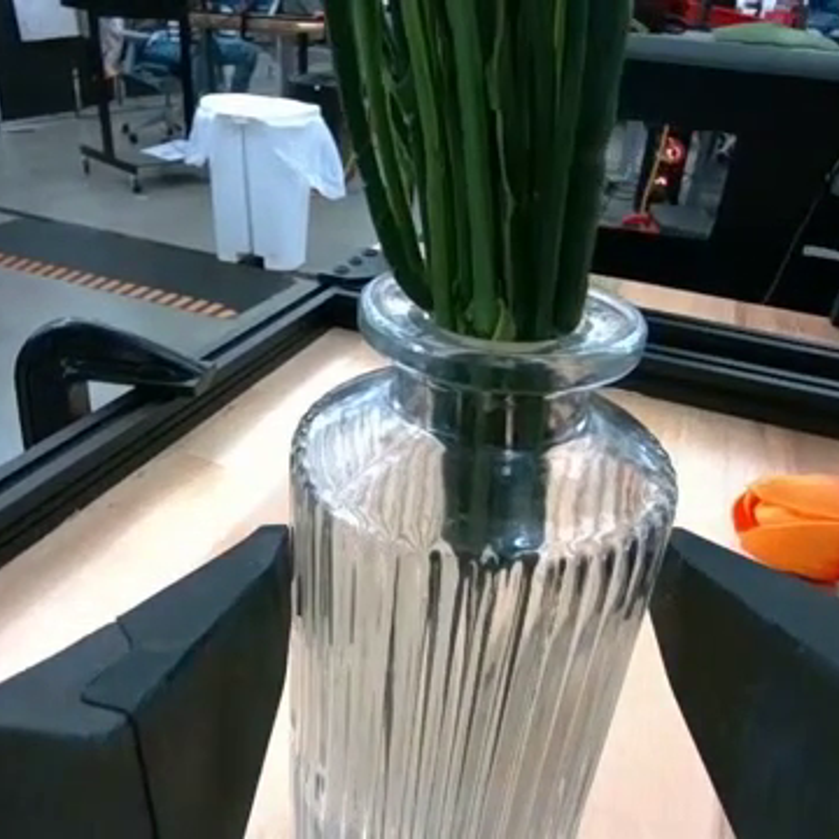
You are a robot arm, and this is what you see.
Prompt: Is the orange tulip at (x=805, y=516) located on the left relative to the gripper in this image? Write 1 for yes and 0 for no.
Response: 0

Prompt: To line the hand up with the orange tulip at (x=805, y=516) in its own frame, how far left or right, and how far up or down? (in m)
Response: right by 0.120 meters, down by 0.056 meters

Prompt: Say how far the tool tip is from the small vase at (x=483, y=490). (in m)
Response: 0.022 meters

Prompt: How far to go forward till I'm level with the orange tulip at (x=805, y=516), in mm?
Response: 124 millimeters

